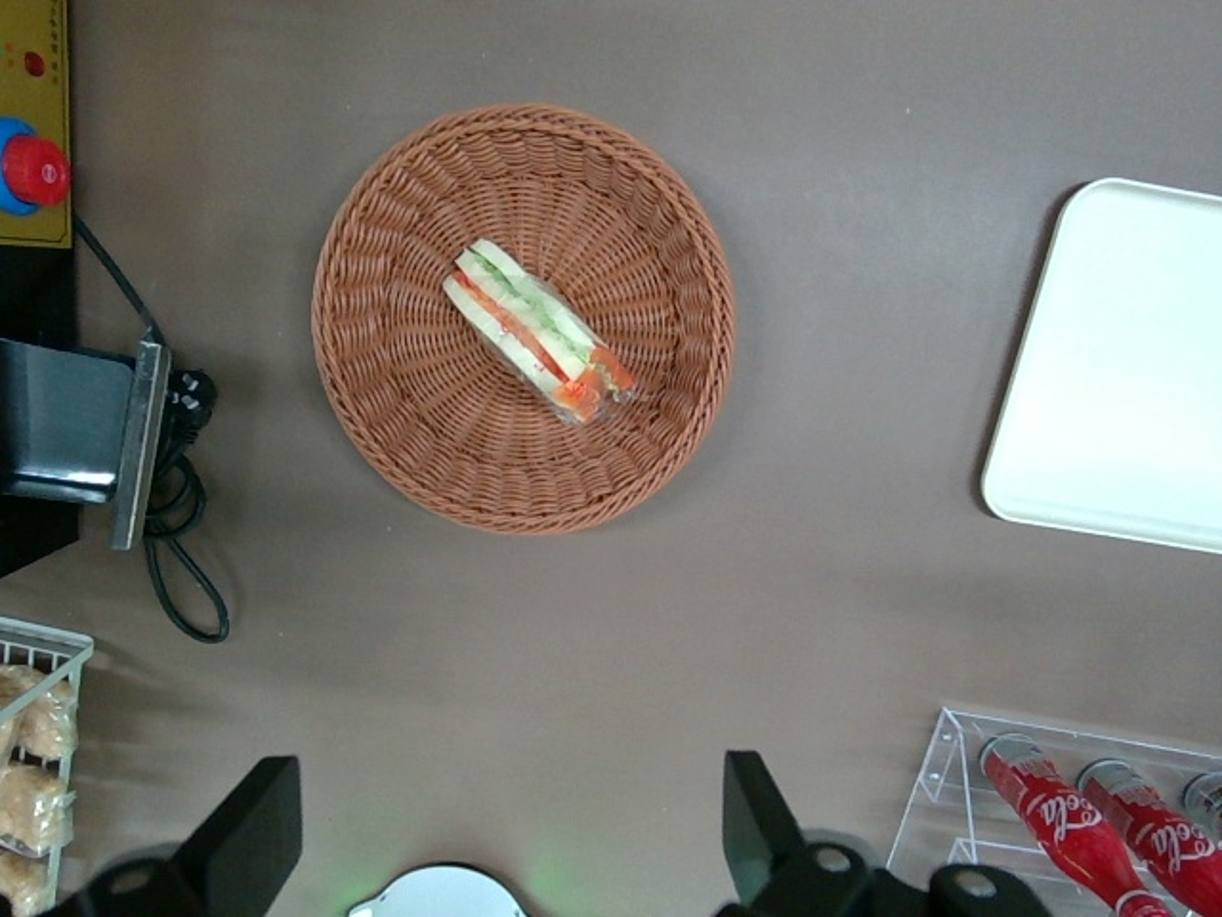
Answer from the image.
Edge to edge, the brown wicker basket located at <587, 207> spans 29.0 centimeters.
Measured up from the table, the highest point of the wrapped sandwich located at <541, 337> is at 9.8 centimeters.
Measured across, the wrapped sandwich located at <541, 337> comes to 5.4 centimeters.
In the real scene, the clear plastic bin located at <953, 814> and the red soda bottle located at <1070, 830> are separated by 13.1 centimeters, point to point.
